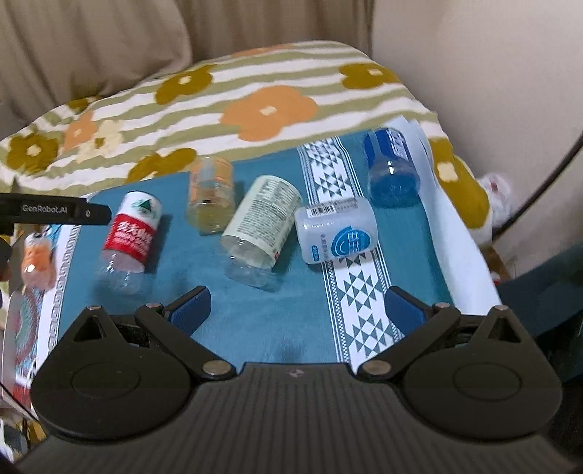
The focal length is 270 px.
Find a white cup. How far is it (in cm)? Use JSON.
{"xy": [335, 230], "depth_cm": 24.6}
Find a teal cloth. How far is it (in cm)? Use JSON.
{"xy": [255, 321], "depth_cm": 26.0}
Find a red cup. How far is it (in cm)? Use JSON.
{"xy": [131, 233], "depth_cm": 27.1}
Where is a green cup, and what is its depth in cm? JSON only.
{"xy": [261, 222], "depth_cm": 25.4}
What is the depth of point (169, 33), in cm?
87.4
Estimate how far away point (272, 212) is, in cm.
26.3
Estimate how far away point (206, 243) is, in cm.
31.6
